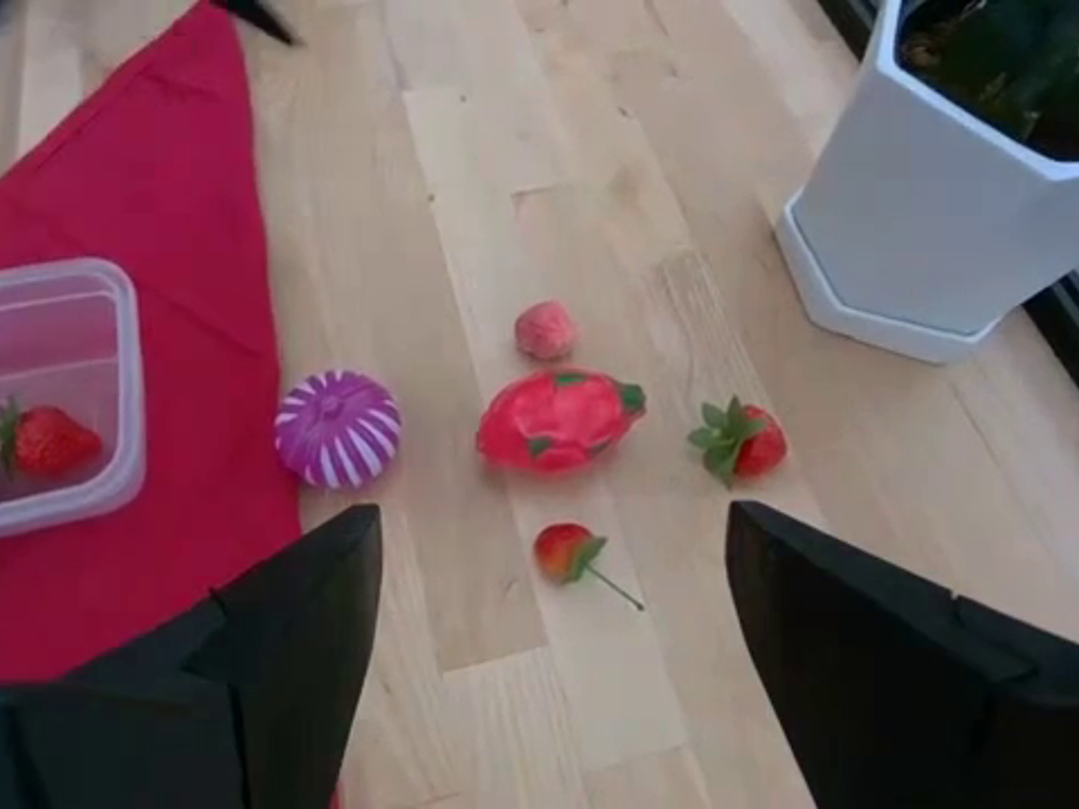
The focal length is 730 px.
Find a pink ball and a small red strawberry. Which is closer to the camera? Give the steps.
Pink ball: pixel (545, 331), depth: about 35.9 cm
Small red strawberry: pixel (43, 439), depth: about 32.0 cm
Depths: 32.0 < 35.9
Closer: small red strawberry
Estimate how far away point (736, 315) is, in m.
0.388
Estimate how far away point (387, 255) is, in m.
0.403
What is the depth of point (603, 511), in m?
0.338
